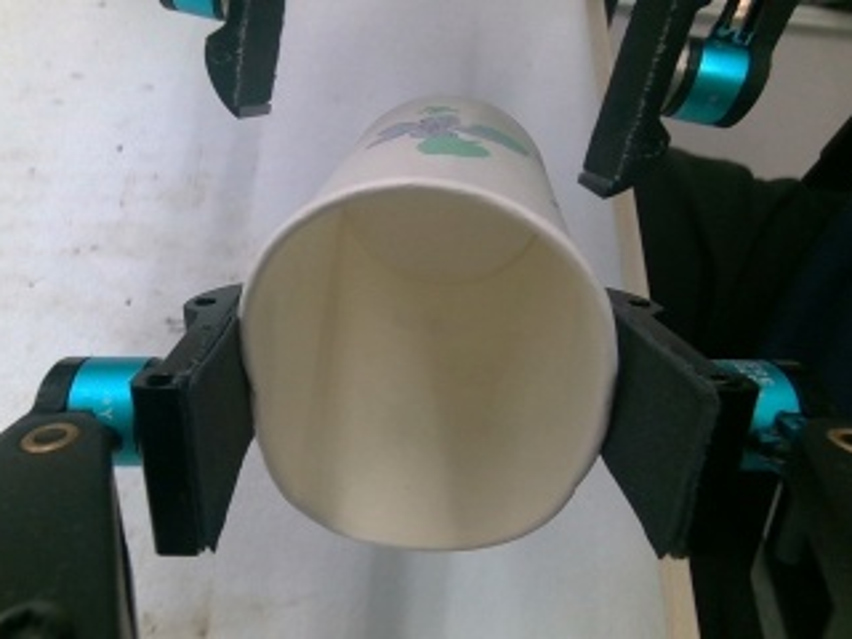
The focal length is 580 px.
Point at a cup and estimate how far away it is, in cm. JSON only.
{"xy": [424, 312], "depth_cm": 14.6}
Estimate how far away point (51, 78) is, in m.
0.248
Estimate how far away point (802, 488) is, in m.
0.065
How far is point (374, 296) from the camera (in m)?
0.147
